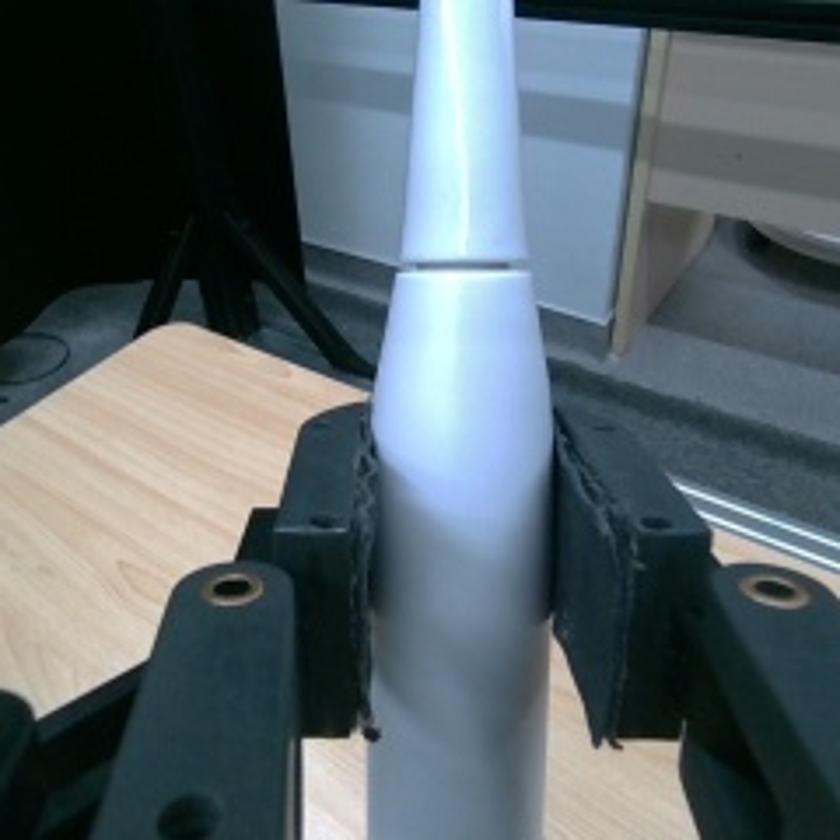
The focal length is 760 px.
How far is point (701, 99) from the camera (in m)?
1.133
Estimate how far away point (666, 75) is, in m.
1.141
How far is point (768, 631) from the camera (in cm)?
6.3
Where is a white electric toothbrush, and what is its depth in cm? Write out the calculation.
Position in the image: (460, 526)
Edges: (372, 418), (550, 421)
Apparent size = √((550 − 372)² + (421 − 418)²) = 178 px
Physical size ≈ 2.2 cm
Depth = focal length × physical size ÷ apparent size = 760 × 2.2 ÷ 178 = 9.4 cm
